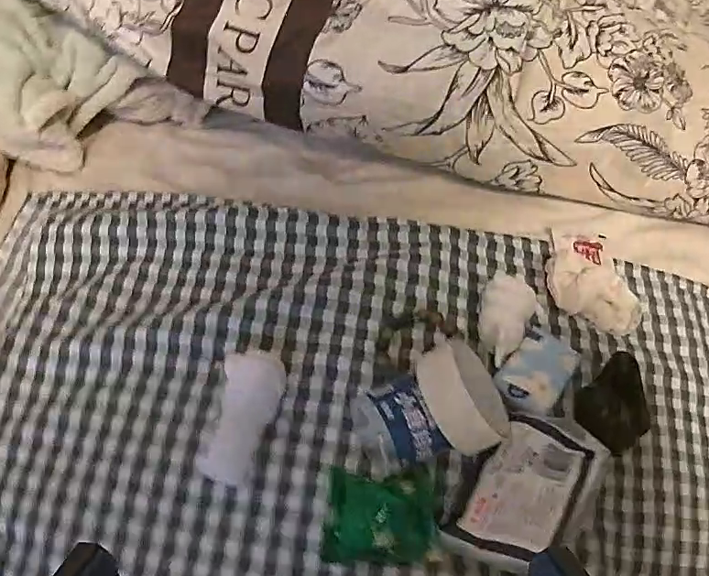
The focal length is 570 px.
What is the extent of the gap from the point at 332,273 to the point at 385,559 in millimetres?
218

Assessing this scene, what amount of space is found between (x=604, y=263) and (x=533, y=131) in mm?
133

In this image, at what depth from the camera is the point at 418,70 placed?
430mm

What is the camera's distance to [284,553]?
0.319m

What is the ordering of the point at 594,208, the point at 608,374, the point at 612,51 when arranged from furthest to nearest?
the point at 594,208 → the point at 612,51 → the point at 608,374

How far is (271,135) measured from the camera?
556 mm

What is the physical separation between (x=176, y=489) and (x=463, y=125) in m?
0.358

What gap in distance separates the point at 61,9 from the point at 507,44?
1.297ft

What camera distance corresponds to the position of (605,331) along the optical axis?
434 millimetres

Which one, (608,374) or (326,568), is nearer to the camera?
(326,568)

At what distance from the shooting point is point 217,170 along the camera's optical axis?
1.722ft

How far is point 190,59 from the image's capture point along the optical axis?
432 millimetres

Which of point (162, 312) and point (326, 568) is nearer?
point (326, 568)

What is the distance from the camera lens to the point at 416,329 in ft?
1.394

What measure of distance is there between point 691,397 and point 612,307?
0.335 feet

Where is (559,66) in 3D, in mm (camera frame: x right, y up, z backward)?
(177, 200, -446)

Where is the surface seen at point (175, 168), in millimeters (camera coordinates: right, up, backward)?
(-172, 122, -527)

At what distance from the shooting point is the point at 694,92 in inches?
18.26

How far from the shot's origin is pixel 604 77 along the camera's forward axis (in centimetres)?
44.8

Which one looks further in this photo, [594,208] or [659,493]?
[594,208]

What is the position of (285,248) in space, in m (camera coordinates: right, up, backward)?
(-0.056, 0.033, -0.463)

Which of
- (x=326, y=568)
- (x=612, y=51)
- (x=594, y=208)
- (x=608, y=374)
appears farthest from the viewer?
(x=594, y=208)

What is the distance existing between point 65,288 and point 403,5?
36.0cm
